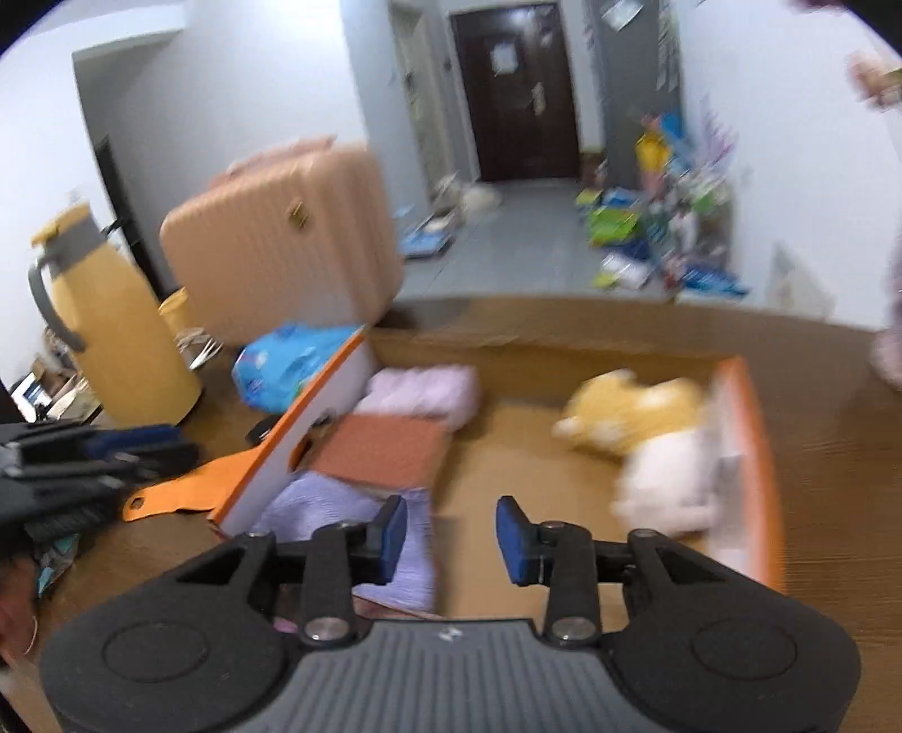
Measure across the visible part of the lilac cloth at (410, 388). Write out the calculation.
Physical size ≈ 10.1 cm
Opposite edges: (370, 380), (479, 402)
Size in pixels = √((479 − 370)² + (402 − 380)²) = 111 px
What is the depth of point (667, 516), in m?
0.223
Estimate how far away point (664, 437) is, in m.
0.251
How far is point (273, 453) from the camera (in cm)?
28.6
